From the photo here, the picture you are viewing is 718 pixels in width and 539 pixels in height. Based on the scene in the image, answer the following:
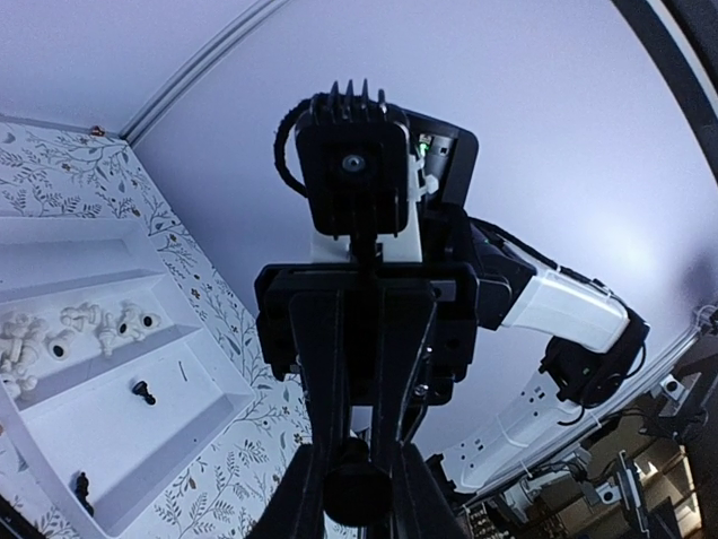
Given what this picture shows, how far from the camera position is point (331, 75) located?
1.949 ft

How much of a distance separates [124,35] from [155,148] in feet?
0.843

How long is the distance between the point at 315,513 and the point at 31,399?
274 mm

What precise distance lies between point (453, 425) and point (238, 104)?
725mm

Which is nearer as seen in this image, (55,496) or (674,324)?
(55,496)

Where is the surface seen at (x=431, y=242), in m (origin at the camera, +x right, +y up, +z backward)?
(0.046, 0.017, -0.240)

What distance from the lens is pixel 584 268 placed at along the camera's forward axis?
627 mm

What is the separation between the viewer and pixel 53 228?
0.297 m

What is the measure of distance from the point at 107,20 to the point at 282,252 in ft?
1.513

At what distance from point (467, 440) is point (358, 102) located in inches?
18.63

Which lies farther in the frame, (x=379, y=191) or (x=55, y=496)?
(x=55, y=496)

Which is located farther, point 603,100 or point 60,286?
point 603,100

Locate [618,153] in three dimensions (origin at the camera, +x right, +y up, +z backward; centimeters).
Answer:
(48.2, 21.4, -58.3)

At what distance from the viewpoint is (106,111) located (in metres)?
0.513

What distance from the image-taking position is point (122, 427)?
0.878 feet

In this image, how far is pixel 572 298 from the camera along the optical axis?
0.298 metres

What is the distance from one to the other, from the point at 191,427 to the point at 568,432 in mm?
704

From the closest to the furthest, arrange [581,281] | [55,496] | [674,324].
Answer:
[55,496]
[581,281]
[674,324]

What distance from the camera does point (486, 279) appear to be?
236 millimetres

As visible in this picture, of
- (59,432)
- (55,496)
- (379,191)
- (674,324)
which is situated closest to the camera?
(379,191)

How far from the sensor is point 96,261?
361 millimetres

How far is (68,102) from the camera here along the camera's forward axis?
420 mm

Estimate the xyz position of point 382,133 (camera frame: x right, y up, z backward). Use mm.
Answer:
(7, 42, -113)
